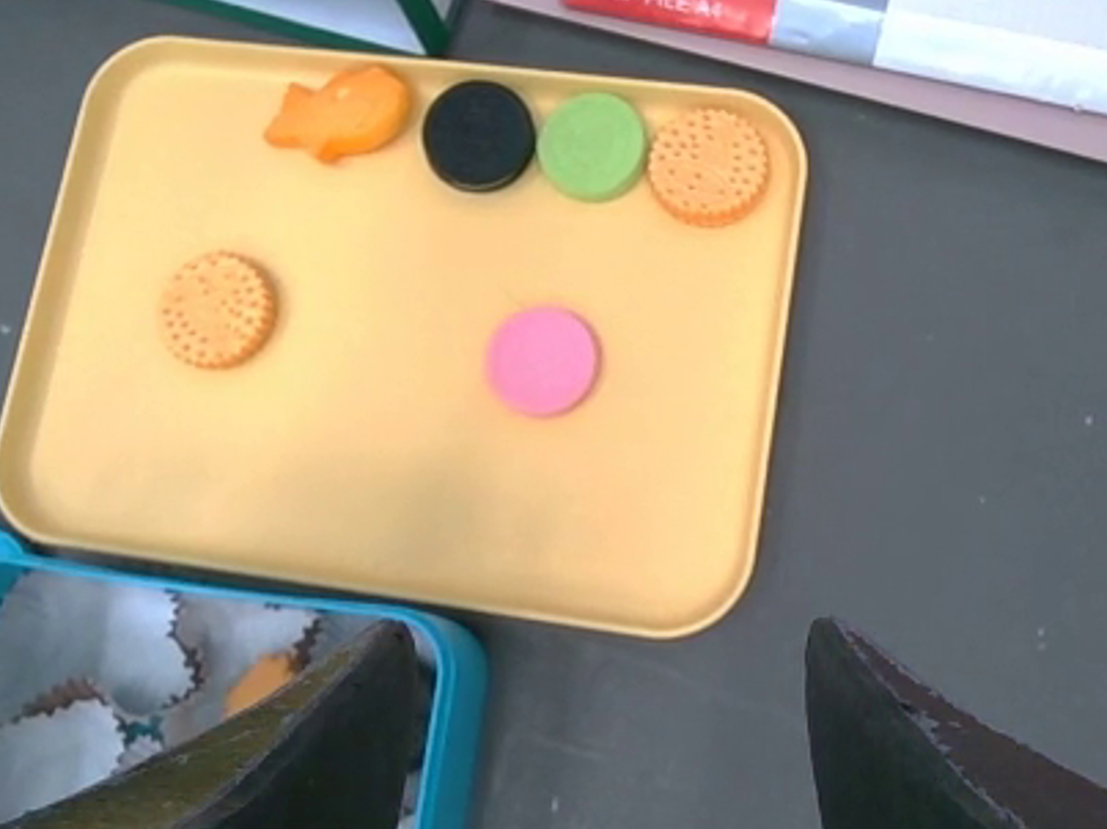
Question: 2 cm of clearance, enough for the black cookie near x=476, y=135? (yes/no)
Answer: No.

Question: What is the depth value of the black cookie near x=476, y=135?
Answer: 439 mm.

